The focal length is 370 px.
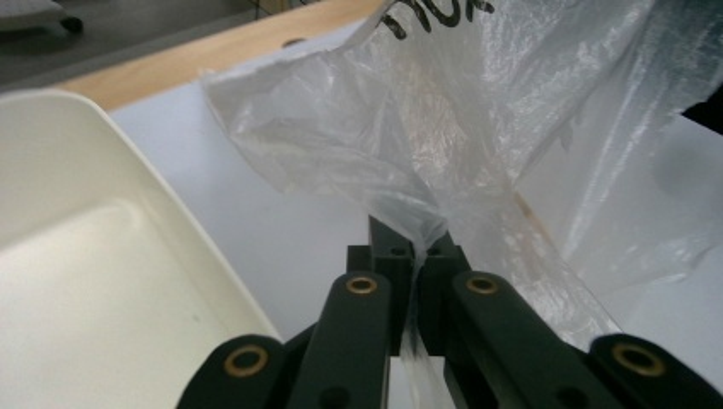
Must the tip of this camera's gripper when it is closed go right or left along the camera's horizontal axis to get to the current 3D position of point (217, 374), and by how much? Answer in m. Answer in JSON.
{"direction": "left", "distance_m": 0.031}

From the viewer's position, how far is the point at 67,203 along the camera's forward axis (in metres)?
0.246

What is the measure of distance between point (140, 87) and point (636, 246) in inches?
19.00

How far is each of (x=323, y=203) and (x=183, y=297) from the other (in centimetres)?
11.6

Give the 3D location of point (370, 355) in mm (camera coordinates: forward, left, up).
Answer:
(55, -1, -23)

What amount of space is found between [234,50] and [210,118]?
0.145 meters

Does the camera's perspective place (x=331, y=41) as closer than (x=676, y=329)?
No

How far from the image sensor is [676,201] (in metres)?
0.328

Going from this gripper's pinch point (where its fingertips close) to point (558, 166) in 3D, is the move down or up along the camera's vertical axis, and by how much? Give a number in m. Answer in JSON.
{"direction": "up", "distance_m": 0.042}

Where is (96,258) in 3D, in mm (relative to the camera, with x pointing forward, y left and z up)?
(241, 174, -35)

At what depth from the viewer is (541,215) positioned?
31.1 centimetres

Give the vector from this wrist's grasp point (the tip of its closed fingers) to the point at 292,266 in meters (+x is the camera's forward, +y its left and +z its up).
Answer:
(0.142, 0.058, -0.035)

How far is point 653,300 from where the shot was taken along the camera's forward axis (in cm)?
26.7

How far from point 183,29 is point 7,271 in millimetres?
1542

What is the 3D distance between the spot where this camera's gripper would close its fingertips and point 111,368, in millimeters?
194

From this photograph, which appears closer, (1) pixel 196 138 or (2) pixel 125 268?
(2) pixel 125 268

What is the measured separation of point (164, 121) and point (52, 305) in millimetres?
172

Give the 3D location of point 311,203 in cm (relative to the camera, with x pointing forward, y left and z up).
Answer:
(28.8, 3.9, 0.1)

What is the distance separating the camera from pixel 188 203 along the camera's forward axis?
27.8 cm

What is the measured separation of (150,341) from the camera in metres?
0.215

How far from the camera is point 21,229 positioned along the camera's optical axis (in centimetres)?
23.5

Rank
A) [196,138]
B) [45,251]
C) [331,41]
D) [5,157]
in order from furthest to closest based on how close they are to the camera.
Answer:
[331,41]
[196,138]
[45,251]
[5,157]

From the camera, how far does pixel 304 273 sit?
254 millimetres

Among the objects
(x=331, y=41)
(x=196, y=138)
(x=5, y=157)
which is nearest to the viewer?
(x=5, y=157)

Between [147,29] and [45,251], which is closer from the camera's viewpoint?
[45,251]

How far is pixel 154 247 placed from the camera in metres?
0.249

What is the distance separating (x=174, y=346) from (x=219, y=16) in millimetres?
1692
